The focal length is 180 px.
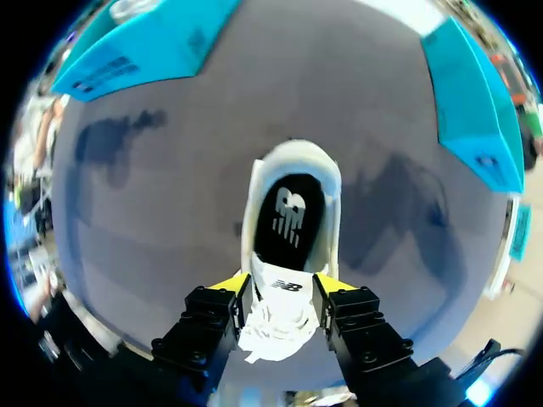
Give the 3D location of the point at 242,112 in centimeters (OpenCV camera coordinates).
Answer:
(-5.1, -12.0, 19.5)

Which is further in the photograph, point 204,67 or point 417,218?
point 417,218

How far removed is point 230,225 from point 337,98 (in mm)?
217

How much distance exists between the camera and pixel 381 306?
0.824ft

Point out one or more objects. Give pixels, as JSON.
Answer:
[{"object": "shoe tongue", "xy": [284, 289]}]

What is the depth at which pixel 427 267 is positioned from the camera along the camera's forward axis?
0.814 feet

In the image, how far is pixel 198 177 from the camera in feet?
0.67

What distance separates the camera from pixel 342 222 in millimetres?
223

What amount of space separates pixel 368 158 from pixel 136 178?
1.101ft

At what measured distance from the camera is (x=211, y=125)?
19.6 centimetres

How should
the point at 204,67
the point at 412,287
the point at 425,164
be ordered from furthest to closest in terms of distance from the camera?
the point at 412,287, the point at 425,164, the point at 204,67

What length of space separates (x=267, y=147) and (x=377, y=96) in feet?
0.61

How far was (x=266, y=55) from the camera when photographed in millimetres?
182

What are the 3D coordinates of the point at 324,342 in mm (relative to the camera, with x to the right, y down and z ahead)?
(75, 246, 255)

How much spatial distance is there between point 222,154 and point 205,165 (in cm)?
2.6

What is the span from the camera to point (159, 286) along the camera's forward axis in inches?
8.83

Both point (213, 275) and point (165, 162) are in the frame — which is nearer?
point (165, 162)

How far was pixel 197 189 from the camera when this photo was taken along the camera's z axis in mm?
207
